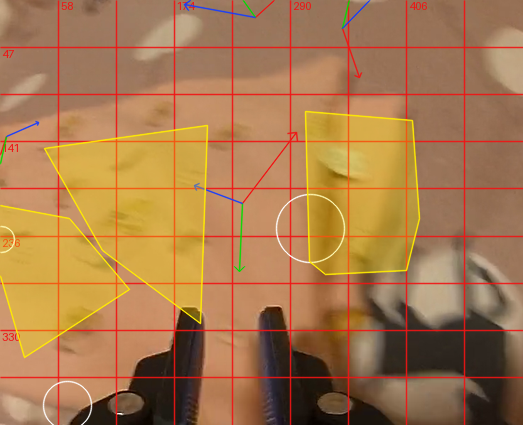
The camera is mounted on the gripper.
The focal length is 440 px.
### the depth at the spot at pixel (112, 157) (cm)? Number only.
28.2

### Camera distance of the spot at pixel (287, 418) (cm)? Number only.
7.8

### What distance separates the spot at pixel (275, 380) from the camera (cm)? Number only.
8.9

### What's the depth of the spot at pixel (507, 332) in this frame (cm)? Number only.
14.2

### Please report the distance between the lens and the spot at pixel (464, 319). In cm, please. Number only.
15.1

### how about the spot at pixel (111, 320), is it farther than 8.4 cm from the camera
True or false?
true

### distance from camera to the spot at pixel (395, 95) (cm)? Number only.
24.4

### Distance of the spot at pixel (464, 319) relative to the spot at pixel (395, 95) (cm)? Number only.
14.4

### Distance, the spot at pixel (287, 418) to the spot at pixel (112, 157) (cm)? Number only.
24.2

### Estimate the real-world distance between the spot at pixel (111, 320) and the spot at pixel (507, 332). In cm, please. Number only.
17.5

